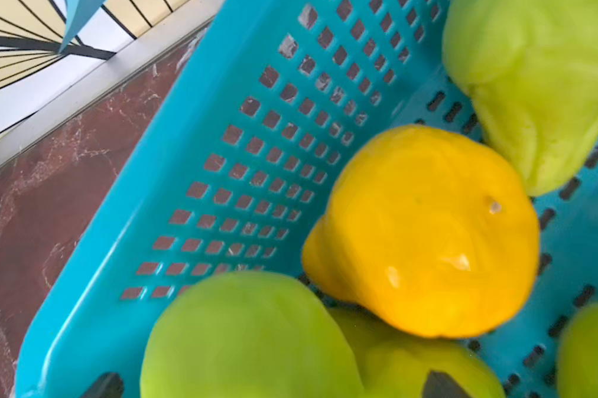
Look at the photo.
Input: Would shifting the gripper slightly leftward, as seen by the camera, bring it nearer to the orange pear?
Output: No.
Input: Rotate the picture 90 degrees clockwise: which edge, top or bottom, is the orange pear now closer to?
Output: Bottom.
